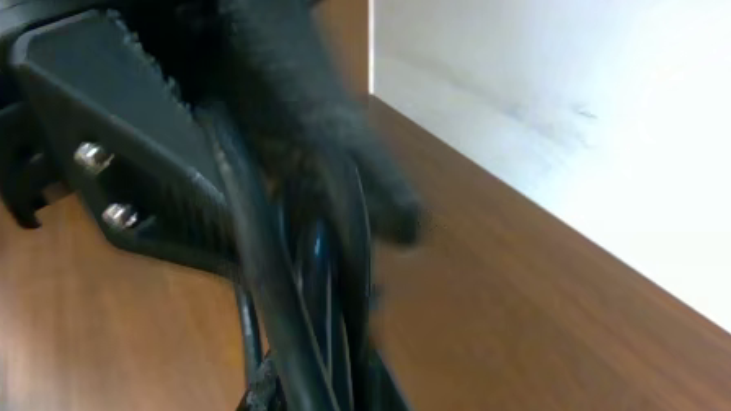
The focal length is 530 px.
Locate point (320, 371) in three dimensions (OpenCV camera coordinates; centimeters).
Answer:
(-0.6, 2.3, 7.5)

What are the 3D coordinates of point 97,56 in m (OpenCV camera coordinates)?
(-0.055, -0.030, 0.104)

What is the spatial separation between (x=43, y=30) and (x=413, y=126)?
942 mm

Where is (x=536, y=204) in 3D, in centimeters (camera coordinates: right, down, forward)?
(25.8, -0.2, 81.8)

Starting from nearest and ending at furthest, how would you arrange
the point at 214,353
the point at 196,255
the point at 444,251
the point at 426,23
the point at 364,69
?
the point at 196,255, the point at 214,353, the point at 444,251, the point at 426,23, the point at 364,69

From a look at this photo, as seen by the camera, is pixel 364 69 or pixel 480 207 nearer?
pixel 480 207

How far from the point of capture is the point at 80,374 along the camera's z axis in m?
0.57

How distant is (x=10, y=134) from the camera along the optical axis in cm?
13.0

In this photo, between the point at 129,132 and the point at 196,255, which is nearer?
the point at 129,132

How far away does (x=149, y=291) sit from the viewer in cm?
67.6

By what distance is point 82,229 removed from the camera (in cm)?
78.0

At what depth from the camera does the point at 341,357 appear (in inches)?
3.31

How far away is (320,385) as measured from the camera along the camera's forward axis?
0.242ft

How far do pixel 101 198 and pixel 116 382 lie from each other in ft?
1.74

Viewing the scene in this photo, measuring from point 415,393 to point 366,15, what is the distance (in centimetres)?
75.6

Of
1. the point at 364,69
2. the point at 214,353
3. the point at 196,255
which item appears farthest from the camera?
the point at 364,69

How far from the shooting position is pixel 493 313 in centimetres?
64.4

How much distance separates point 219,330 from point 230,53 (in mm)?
547

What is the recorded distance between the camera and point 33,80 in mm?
101

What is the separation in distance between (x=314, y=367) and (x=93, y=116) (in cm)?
6.6

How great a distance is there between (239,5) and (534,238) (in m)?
0.69

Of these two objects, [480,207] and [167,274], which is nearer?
[167,274]

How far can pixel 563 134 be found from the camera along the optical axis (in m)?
0.73
